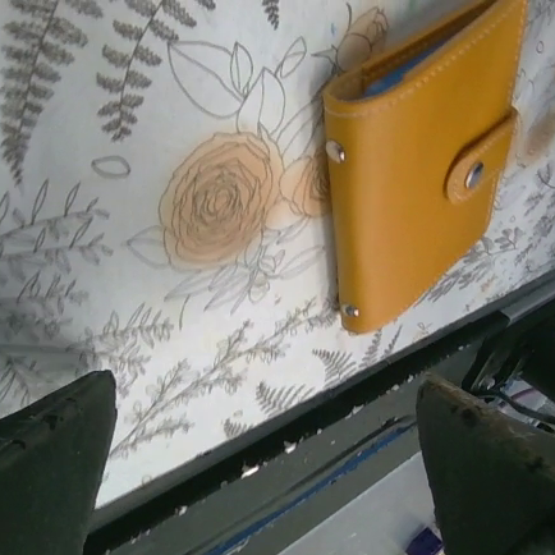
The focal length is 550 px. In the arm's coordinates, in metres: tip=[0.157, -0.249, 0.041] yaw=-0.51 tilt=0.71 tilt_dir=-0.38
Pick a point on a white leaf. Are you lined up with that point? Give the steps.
White leaf: at (198, 58)
Going straight down, the gripper lands at: (190, 316)
Gap right in the image ≈ 0.010 m
Gap up in the image ≈ 0.073 m
Image right, in the arm's axes = (cos(yaw), sin(yaw)) = (cos(-0.51), sin(-0.51)) = (0.873, -0.488)
Image up, in the arm's axes = (-sin(yaw), cos(yaw)) = (0.488, 0.873)
Move = gap right × image right + gap up × image up = 0.010 × (0.873, -0.488) + 0.073 × (0.488, 0.873) = (0.044, 0.059) m
Target = tip + move = (0.157, -0.249) + (0.044, 0.059) = (0.201, -0.190) m
Distance to move = √(0.044² + 0.059²) = 0.074 m
Lined up (within 0.02 m)? 0.074 ≥ 0.02, so no
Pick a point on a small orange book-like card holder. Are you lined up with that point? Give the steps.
Small orange book-like card holder: at (421, 115)
Going straight down, the gripper lands at: (190, 316)
Gap right in the image ≈ 0.068 m
Gap up in the image ≈ 0.050 m
Image right, in the arm's axes = (cos(yaw), sin(yaw)) = (cos(-0.51), sin(-0.51)) = (0.873, -0.488)
Image up, in the arm's axes = (-sin(yaw), cos(yaw)) = (0.488, 0.873)
Move = gap right × image right + gap up × image up = 0.068 × (0.873, -0.488) + 0.050 × (0.488, 0.873) = (0.084, 0.010) m
Target = tip + move = (0.157, -0.249) + (0.084, 0.010) = (0.241, -0.239) m
Distance to move = √(0.084² + 0.010²) = 0.085 m
Lined up (within 0.02 m)? 0.085 ≥ 0.02, so no
